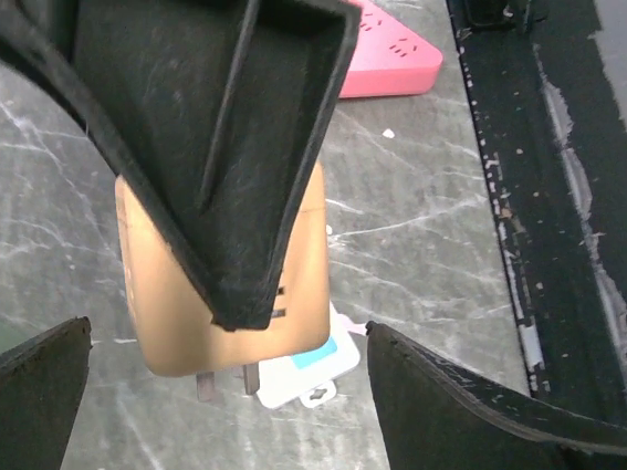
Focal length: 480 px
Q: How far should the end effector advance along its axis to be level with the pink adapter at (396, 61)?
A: Estimated 31.5 cm.
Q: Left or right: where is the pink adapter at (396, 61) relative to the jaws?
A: For the pink adapter at (396, 61), it's right.
